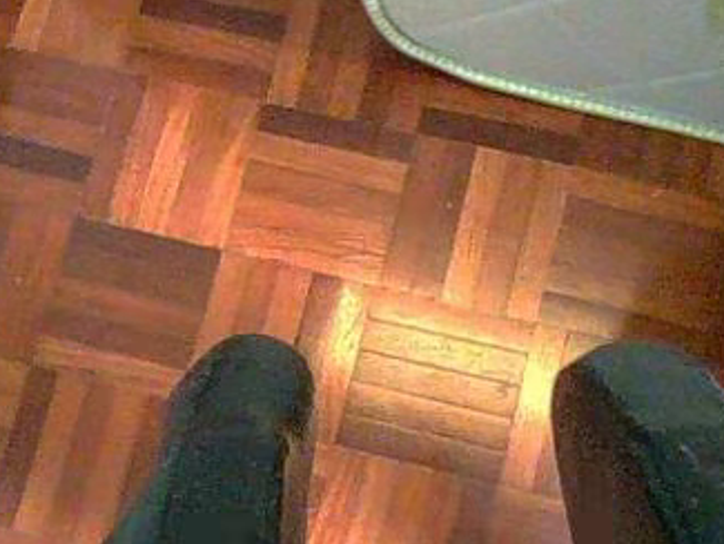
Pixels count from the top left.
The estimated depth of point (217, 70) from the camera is 28.9 in.
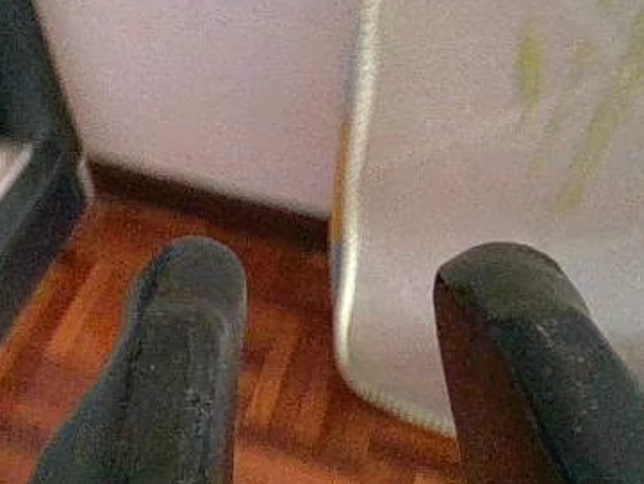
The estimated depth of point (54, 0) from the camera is 25.7 in.
